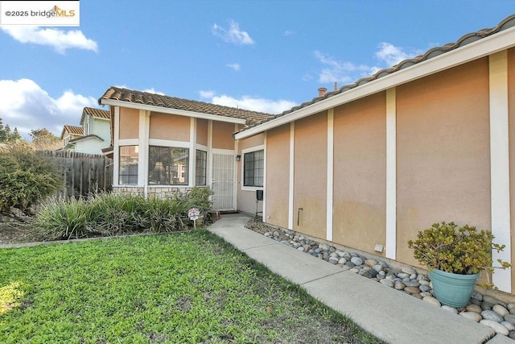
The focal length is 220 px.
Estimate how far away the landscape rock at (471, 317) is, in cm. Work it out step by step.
Endpoints: (460, 312), (480, 320)
True size ≈ 24.7 cm
Size in pixels = √((480 − 460)² + (320 − 312)²) = 22 px
Distance from the camera = focal length × true size / size in pixels = 220 × 24.7 / 22 = 247.0 cm
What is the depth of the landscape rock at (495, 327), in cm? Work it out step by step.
Endpoints: (481, 319), (507, 335)
True size ≈ 31.3 cm
Size in pixels = √((507 − 481)² + (335 − 319)²) = 31 px
Distance from the camera = focal length × true size / size in pixels = 220 × 31.3 / 31 = 222.1 cm
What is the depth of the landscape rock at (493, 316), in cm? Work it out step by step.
Endpoints: (480, 313), (503, 319)
True size ≈ 25.7 cm
Size in pixels = √((503 − 480)² + (319 − 313)²) = 24 px
Distance from the camera = focal length × true size / size in pixels = 220 × 25.7 / 24 = 235.6 cm
